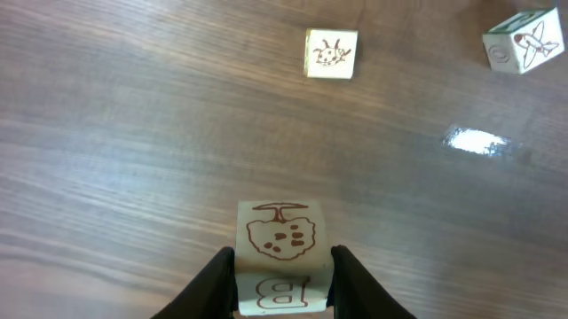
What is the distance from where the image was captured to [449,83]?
0.226 meters

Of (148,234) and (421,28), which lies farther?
(148,234)

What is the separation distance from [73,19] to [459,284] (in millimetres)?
431

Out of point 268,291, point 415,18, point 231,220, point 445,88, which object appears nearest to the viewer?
point 268,291

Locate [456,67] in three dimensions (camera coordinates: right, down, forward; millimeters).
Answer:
(133, -72, 221)

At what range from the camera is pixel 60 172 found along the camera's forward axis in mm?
249

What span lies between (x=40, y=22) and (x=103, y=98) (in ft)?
0.206

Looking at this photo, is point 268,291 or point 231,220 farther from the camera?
point 231,220

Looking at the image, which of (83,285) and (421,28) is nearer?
(421,28)

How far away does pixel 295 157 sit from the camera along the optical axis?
9.78 inches

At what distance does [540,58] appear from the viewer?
191 millimetres

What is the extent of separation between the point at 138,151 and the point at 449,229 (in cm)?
30.0

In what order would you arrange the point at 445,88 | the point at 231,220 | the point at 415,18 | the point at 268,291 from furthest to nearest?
the point at 231,220 → the point at 445,88 → the point at 415,18 → the point at 268,291

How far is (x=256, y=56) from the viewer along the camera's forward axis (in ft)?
0.708

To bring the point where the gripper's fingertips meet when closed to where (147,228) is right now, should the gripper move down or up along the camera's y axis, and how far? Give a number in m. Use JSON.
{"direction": "down", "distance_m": 0.031}

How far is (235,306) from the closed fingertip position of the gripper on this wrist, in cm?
2.2

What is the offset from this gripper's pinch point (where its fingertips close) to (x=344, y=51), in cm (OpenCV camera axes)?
(4.0, -10.5, 9.3)

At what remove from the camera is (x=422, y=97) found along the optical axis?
0.756ft

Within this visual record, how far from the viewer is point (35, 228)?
0.272 meters

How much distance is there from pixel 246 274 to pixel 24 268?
0.336 metres

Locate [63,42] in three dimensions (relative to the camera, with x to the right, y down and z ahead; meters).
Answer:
(-0.162, -0.087, 0.209)

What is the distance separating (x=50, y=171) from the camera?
0.249m

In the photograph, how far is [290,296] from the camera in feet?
0.303

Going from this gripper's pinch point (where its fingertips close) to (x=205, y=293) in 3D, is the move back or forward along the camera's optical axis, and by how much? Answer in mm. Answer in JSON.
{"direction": "back", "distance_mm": 31}

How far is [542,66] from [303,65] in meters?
0.186

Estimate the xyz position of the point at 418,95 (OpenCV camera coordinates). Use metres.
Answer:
(0.107, -0.052, 0.230)

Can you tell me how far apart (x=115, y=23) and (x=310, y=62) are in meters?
0.143
